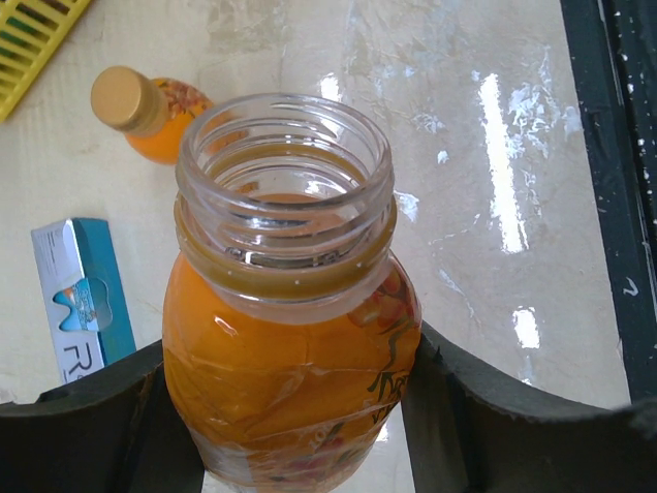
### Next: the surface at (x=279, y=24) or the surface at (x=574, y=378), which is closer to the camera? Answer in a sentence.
In the comparison between the surface at (x=279, y=24) and the surface at (x=574, y=378), the closer to the camera is the surface at (x=574, y=378).

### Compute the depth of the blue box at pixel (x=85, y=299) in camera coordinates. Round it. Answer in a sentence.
Relative to the camera, the blue box at pixel (x=85, y=299) sits at a depth of 35 cm.

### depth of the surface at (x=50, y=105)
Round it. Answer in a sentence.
In this image, the depth of the surface at (x=50, y=105) is roughly 41 cm.

